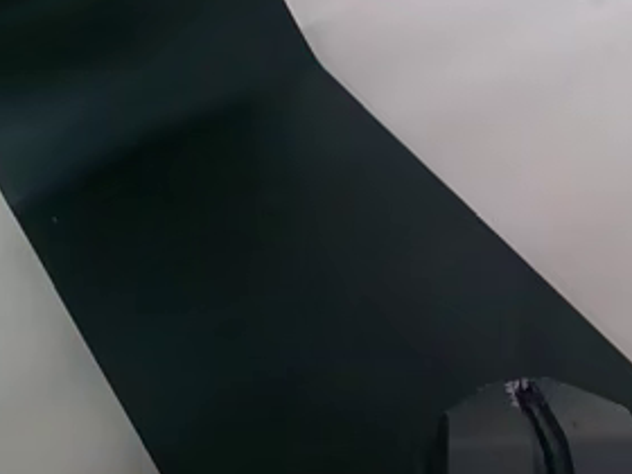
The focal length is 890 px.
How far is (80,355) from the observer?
12.5 centimetres

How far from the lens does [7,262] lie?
0.138 meters

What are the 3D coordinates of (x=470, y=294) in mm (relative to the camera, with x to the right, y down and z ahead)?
(22, 8, 123)

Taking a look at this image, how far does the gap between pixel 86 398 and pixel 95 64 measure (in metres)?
0.057

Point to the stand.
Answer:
(253, 231)

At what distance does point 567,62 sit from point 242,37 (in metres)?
0.062

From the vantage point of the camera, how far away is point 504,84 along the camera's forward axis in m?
0.167

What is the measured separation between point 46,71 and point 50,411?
0.056m

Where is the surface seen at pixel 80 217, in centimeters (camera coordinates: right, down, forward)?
(-3.5, -0.3, 14.0)

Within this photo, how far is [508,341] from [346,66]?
0.247 feet

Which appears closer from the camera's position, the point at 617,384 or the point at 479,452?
the point at 479,452

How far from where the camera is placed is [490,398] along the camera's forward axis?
8.2 cm

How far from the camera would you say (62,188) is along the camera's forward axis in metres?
0.144

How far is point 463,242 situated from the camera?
0.132 metres

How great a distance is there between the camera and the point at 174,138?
5.88 inches

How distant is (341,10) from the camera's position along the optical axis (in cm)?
18.5
